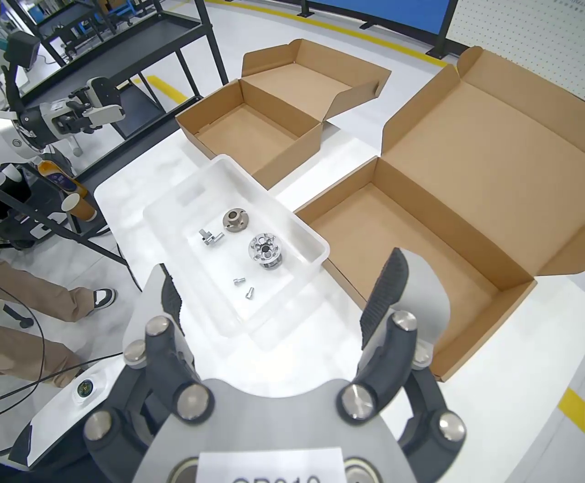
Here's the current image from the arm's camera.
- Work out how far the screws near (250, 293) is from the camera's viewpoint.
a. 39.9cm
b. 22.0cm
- a
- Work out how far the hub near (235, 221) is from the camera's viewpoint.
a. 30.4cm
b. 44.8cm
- b
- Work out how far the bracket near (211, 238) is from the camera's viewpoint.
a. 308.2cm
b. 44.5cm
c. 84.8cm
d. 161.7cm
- b
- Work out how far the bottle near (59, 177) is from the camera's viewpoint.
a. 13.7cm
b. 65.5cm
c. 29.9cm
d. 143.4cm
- b
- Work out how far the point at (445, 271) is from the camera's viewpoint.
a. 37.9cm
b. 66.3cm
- a
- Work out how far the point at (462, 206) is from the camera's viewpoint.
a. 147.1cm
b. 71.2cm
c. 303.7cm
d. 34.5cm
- d
